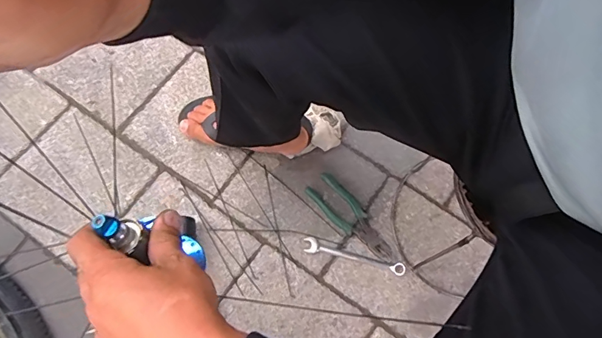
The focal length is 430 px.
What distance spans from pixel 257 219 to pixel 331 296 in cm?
19.8

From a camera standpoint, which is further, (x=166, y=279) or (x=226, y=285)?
(x=226, y=285)

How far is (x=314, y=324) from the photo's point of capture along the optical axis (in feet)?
2.532

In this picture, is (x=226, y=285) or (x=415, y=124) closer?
(x=415, y=124)

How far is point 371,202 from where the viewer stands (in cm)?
84.2

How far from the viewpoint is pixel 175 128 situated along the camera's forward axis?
89.2 cm

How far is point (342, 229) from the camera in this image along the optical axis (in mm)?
826

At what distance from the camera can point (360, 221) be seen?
2.714ft

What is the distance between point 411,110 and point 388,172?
406 millimetres

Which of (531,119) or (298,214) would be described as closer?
(531,119)

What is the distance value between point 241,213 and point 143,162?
224 millimetres

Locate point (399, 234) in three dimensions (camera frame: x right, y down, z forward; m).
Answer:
(0.187, 0.125, 0.822)

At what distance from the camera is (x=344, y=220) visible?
2.725 ft

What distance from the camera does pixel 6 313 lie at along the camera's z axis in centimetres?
71.9

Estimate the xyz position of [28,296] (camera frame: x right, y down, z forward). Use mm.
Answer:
(-487, 228, 773)

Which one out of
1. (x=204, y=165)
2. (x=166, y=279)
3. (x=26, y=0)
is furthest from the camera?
(x=204, y=165)

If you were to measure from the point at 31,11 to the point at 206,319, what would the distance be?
0.703 feet

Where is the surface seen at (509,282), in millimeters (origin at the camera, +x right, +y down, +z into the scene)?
(187, 102, 388)

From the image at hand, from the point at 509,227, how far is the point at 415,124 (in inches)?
5.71

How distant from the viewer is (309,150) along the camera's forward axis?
34.18 inches

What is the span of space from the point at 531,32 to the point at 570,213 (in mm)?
164

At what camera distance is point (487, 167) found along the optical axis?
0.462 m

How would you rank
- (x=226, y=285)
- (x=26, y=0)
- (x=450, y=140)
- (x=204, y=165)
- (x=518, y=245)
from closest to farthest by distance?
(x=26, y=0) → (x=518, y=245) → (x=450, y=140) → (x=226, y=285) → (x=204, y=165)
